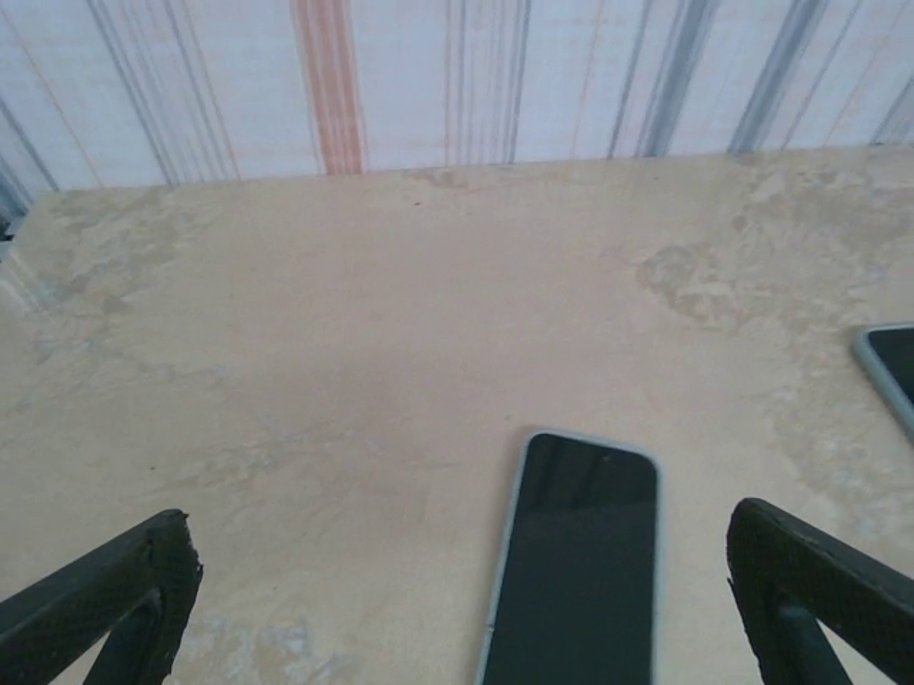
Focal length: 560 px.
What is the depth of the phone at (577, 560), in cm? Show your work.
Physical span ≈ 7.4 cm
Edge pixels: (500, 558), (655, 564)
Span in pixels = √((655 − 500)² + (564 − 558)²) = 155 px
Depth = focal length × physical span / span in pixels = 560 × 7.4 / 155 = 26.7 cm
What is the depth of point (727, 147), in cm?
49.1
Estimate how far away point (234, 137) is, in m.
0.429
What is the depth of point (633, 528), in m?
0.273
